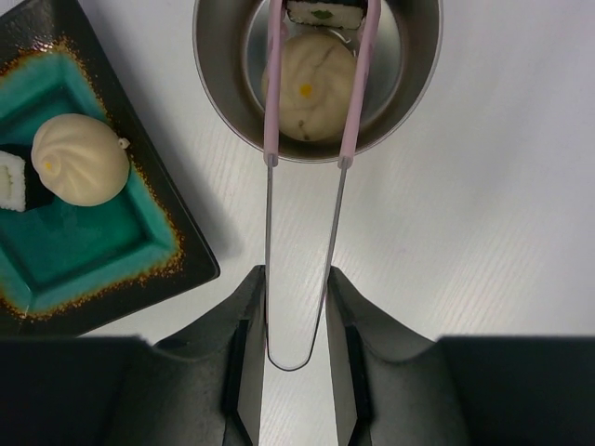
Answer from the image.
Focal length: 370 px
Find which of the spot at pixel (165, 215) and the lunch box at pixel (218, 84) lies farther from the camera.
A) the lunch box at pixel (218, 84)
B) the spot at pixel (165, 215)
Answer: B)
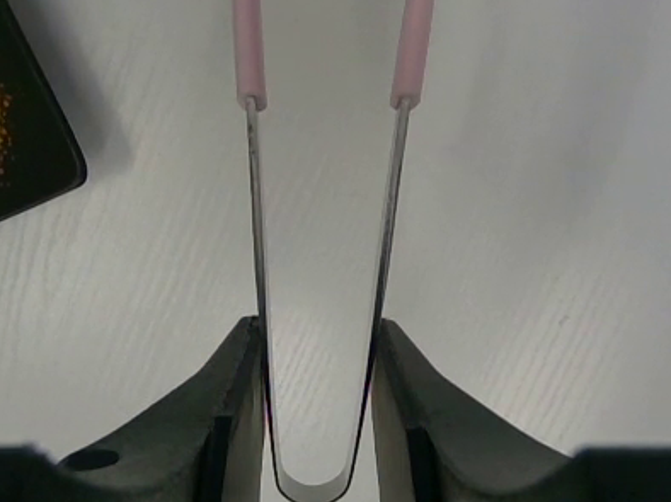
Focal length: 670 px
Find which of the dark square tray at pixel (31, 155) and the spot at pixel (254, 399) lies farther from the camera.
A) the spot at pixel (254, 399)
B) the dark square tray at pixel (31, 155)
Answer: B)
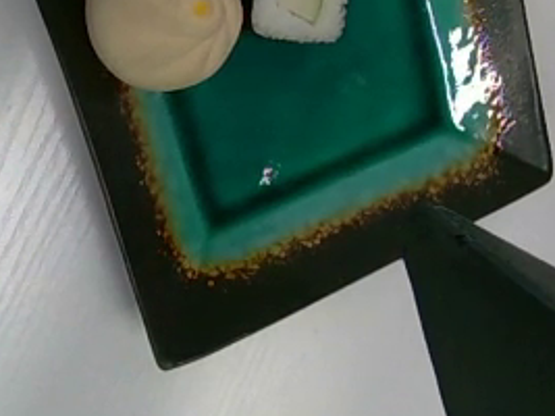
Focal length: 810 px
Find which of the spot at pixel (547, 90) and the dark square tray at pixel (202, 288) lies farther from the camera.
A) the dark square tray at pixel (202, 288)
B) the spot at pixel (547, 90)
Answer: B)
